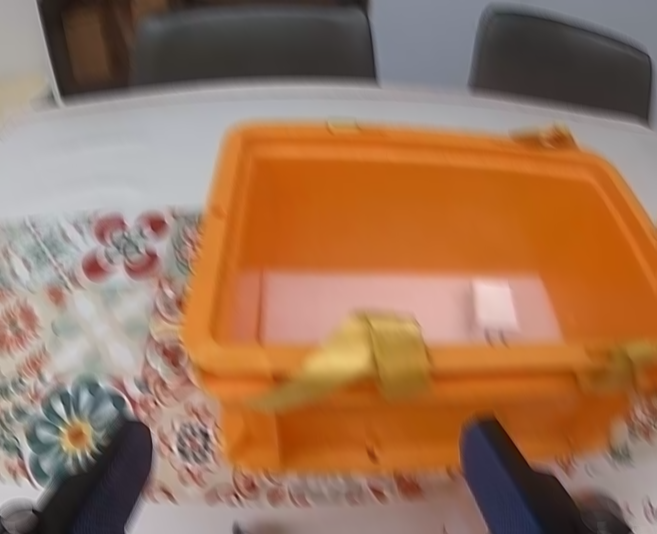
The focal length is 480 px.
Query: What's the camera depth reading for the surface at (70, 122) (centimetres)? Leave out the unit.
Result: 60.9
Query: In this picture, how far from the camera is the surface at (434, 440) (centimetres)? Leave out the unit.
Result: 29.1
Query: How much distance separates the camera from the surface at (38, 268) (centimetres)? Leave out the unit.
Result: 40.9
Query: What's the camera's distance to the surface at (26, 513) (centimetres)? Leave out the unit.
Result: 6.6
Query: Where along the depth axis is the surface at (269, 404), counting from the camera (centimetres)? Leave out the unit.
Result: 20.2
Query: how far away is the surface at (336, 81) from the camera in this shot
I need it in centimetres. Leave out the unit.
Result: 68.4
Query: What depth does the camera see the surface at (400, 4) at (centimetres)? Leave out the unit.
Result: 98.6
